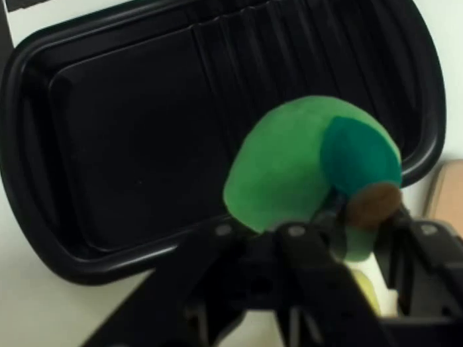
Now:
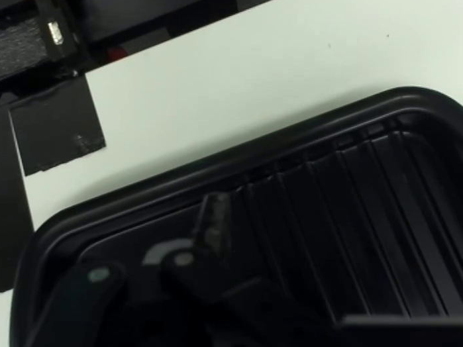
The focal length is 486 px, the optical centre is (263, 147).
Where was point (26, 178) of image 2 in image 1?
[8, 13]
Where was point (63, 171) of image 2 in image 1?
[40, 9]
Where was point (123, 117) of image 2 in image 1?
out of view
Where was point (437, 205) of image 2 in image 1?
[353, 46]
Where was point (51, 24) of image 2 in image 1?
out of view
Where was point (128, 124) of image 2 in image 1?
out of view
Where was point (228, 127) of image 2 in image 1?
out of view
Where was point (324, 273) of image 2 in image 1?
[255, 97]
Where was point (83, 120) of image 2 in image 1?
out of view
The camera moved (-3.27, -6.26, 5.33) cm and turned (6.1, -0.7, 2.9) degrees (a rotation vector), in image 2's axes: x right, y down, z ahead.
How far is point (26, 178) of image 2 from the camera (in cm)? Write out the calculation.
In image 1: (8, 13)
Lens distortion: small
Corrected for the turn = (8, 13) rotated by (-6.1, 0.7, -2.9) degrees = (16, 80)
Disparity in y = 80 - 178 = -98 px
Pixels from centre = 80 - 147 = -67 px
Depth = (focal length * move down - pixels from centre * move ahead) / disparity = (486 * (-6.26) - (-67) * 5.33) / (-98) = (-3042.36 - (-357.11)) / (-98) = -2685.25 / (-98) = 27.4 cm
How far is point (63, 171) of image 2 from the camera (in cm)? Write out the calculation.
In image 1: (40, 9)
Lens distortion: small
Corrected for the turn = (40, 9) rotated by (-6.1, 0.7, -2.9) degrees = (47, 75)
Disparity in y = 75 - 171 = -96 px
Pixels from centre = 75 - 147 = -72 px
Depth = (focal length * move down - pixels from centre * move ahead) / disparity = (486 * (-6.26) - (-72) * 5.33) / (-96) = (-3042.36 - (-383.76)) / (-96) = -2658.6 / (-96) = 27.7 cm
